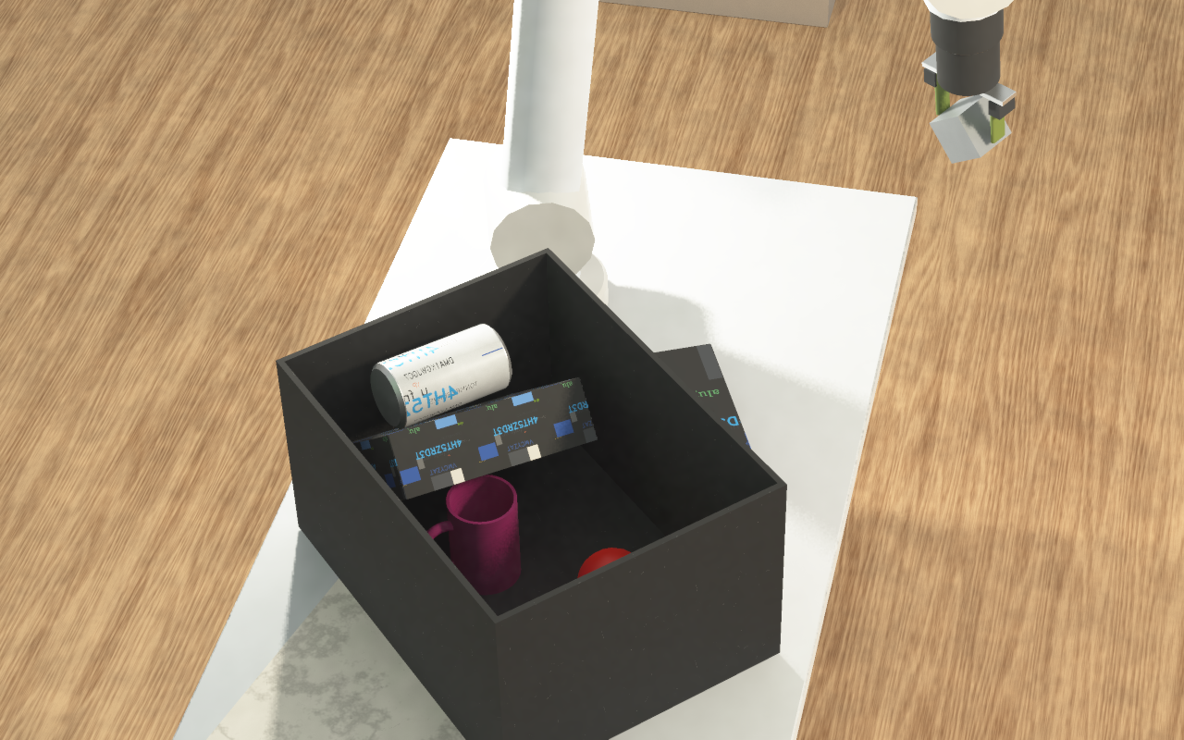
Please estimate how far the can at [440, 376] lies from the box at [480, 438]. Answer in a sentence.
A straight line from the can at [440, 376] to the box at [480, 438] would be 0.07 m long.

How far does the block at [966, 129] lie from the point of view of this shot? Answer in a sentence.
The z-distance from the camera to the block at [966, 129] is 2.66 m.

How far from the camera would you say the can at [440, 376] is? Answer in a sentence.
The distance between the camera and the can at [440, 376] comes out to 2.40 m.

What depth does the camera see the spot at pixel [468, 451] at? Answer in a sentence.
The z-distance from the camera to the spot at pixel [468, 451] is 2.38 m.

Is the mug at [483, 533] nearer than 1 m to the camera or not?
No

Say the depth of the box at [480, 438]. Answer in a sentence.
The box at [480, 438] sits 2.39 m from the camera.

depth of the spot at pixel [562, 721]
Answer in a sentence.
Measured from the camera, the spot at pixel [562, 721] is 2.27 m away.

